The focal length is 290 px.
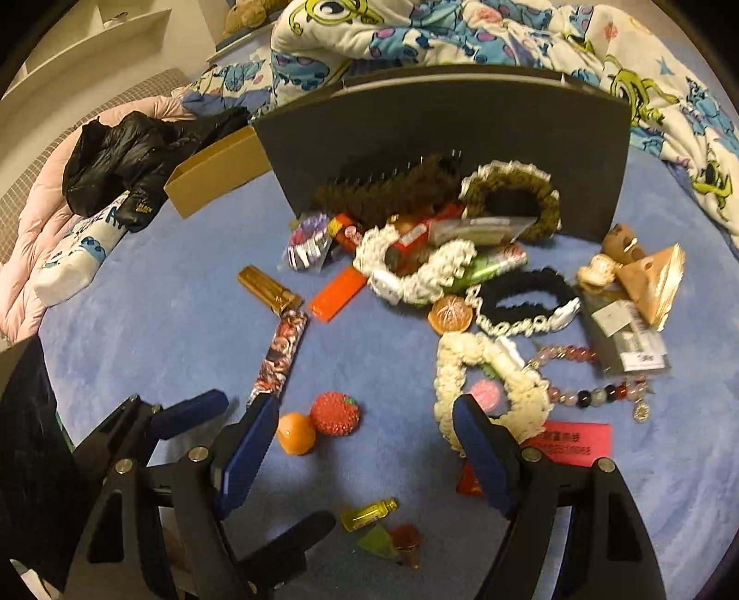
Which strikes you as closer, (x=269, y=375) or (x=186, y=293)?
(x=269, y=375)

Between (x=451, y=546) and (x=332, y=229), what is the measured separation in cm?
22.2

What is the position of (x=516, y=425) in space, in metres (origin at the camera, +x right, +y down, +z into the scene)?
(0.068, 0.048, 0.107)

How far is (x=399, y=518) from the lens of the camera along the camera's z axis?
4.53 inches

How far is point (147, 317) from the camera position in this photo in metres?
0.273

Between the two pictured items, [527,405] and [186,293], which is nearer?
[527,405]

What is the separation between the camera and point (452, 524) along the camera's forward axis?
0.106 m

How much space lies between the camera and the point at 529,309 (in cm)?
14.9

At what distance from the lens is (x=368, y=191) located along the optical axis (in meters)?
0.184

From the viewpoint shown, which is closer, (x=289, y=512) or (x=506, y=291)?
(x=289, y=512)

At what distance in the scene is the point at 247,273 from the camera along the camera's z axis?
0.240 meters

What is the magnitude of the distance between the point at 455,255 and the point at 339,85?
13.37 inches

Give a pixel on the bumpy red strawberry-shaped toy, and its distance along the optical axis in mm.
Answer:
[335, 412], 142 mm

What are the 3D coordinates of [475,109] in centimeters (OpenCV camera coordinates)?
(7.2, -13.4, 13.5)

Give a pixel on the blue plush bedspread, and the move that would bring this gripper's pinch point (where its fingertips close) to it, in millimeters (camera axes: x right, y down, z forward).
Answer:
[152,322], offset (-249, -31, 135)

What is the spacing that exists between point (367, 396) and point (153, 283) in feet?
1.164

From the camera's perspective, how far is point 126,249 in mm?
467

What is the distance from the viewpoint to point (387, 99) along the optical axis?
151 mm

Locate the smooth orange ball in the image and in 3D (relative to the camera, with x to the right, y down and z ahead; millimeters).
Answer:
[297,433], at (-35, 60, 137)

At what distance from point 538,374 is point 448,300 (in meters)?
0.068
